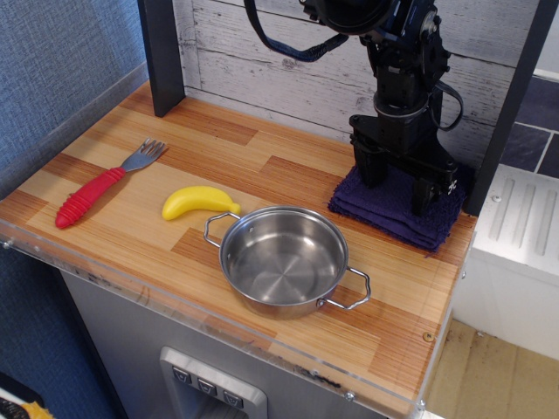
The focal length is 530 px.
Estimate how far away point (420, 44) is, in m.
0.348
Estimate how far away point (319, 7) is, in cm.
31.0
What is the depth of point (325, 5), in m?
0.291
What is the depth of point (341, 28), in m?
0.297
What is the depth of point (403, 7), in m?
0.322
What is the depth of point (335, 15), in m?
0.292
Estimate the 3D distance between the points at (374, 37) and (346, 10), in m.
0.062
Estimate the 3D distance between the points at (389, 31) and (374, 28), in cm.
3.6
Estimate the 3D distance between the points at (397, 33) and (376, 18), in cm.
4.6
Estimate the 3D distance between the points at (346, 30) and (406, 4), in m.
0.053
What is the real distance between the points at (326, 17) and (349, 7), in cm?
4.0
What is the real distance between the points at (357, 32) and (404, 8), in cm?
5.1
